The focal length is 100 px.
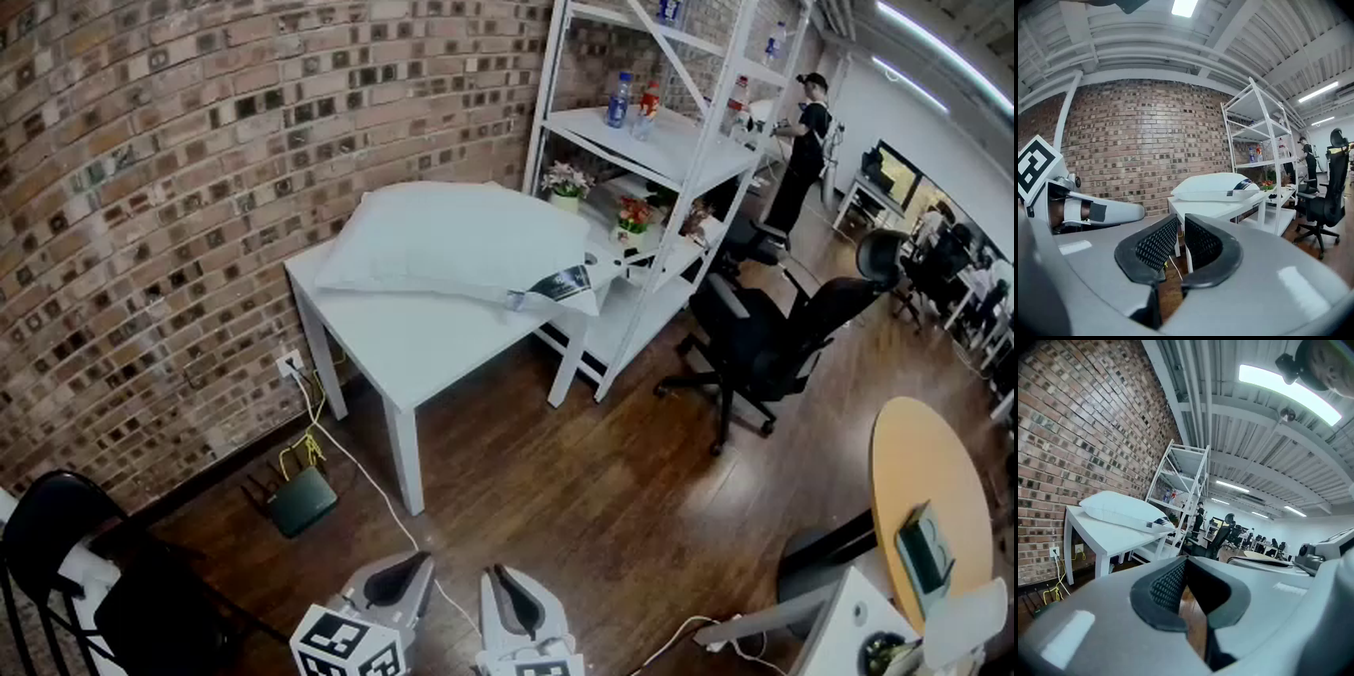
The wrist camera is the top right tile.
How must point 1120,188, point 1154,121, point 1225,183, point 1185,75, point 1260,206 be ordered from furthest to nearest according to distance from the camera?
point 1185,75, point 1154,121, point 1120,188, point 1260,206, point 1225,183

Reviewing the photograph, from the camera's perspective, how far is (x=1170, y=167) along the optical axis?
1078mm

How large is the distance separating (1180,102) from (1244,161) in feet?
4.28

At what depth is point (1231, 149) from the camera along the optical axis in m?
1.28

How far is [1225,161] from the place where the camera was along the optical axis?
4.375 feet

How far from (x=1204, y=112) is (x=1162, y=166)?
0.97 metres

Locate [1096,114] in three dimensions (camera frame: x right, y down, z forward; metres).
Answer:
(-1.053, -0.636, 0.818)

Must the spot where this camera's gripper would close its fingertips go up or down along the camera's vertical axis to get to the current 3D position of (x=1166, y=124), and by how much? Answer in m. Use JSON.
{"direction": "up", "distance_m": 0.569}

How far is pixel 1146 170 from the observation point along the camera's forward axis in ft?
3.25

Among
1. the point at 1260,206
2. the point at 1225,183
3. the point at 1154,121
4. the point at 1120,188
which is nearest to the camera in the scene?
the point at 1225,183

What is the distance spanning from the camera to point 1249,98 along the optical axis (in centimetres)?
99.9

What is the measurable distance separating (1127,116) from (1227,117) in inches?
56.80

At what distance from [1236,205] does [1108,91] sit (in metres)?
1.84

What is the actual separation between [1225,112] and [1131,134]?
1302 millimetres

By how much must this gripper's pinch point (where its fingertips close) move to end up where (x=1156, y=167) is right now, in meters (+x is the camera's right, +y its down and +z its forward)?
(-0.297, -0.060, 0.923)

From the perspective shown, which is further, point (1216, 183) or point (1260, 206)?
point (1260, 206)

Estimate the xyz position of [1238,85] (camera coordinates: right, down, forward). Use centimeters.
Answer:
(111.5, -169.2, 157.5)

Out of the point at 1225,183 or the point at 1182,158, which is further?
the point at 1182,158

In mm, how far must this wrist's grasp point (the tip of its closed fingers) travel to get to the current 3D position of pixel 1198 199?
702

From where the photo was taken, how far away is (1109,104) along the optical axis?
87.5cm

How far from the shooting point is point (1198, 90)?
4.271 ft

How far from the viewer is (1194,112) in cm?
124.1

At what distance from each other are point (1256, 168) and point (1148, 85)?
2132 millimetres

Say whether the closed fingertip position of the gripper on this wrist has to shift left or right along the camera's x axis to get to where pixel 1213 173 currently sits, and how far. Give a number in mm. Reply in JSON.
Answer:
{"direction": "right", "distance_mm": 364}

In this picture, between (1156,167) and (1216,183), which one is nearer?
(1216,183)

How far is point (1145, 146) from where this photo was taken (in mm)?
1005

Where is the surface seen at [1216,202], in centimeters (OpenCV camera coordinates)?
(22.8, 26.2, 72.2)
